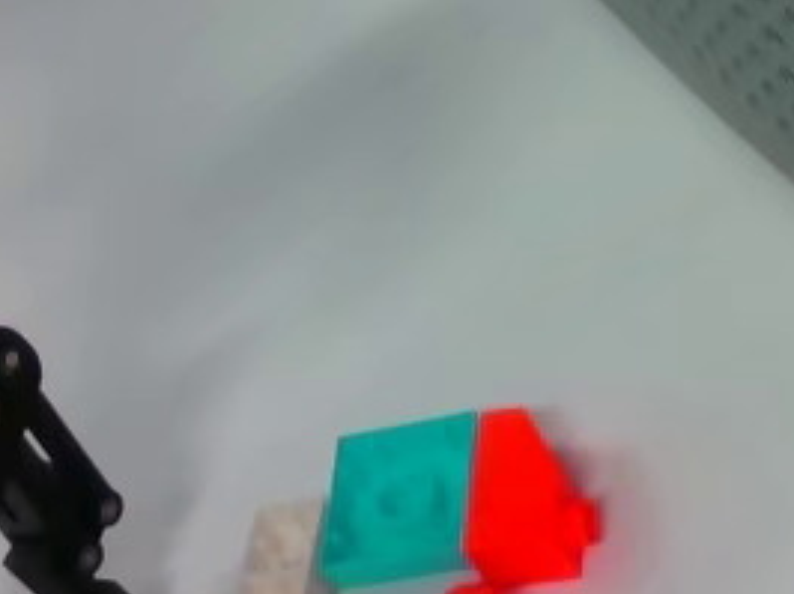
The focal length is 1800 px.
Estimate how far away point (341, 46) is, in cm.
47.1
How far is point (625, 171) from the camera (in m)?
0.402
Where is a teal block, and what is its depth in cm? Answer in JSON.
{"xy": [398, 499], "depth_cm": 35.3}
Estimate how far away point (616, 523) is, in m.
0.342
